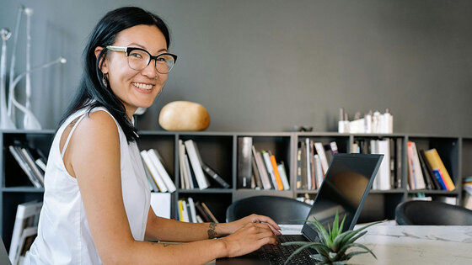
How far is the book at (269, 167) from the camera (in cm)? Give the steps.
Endpoints: (264, 150), (276, 189)
Physical span ≈ 33.3 cm
Span in pixels = sqrt((276 - 264)^2 + (189 - 150)^2) = 41 px
Focal length ≈ 370 px
Depth = focal length * physical span / span in pixels = 370 * 33.3 / 41 = 300.5 cm
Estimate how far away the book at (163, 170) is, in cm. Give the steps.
Endpoints: (150, 149), (173, 191)
Physical span ≈ 37.7 cm
Span in pixels = sqrt((173 - 150)^2 + (191 - 149)^2) = 48 px
Depth = focal length * physical span / span in pixels = 370 * 37.7 / 48 = 290.6 cm
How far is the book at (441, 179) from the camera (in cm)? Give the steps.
Endpoints: (435, 169), (446, 190)
Physical span ≈ 20.2 cm
Span in pixels = sqrt((446 - 435)^2 + (190 - 169)^2) = 24 px
Depth = focal length * physical span / span in pixels = 370 * 20.2 / 24 = 311.4 cm
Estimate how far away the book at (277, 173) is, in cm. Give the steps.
Endpoints: (271, 155), (281, 190)
Physical span ≈ 29.4 cm
Span in pixels = sqrt((281 - 271)^2 + (190 - 155)^2) = 36 px
Depth = focal length * physical span / span in pixels = 370 * 29.4 / 36 = 302.2 cm
